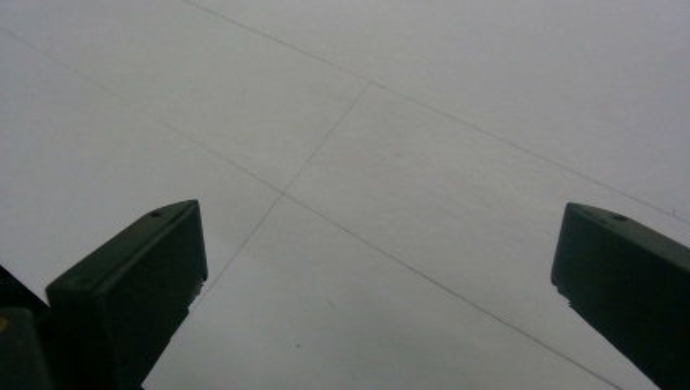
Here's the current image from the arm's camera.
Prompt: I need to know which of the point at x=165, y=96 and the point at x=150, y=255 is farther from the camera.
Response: The point at x=165, y=96

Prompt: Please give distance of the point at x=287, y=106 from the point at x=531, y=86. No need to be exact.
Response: Approximately 15cm

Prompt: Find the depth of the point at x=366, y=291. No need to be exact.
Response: Approximately 17cm

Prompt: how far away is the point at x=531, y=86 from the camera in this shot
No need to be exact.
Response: Approximately 22cm

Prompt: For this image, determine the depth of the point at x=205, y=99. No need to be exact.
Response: Approximately 22cm

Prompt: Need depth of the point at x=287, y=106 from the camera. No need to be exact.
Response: Approximately 22cm

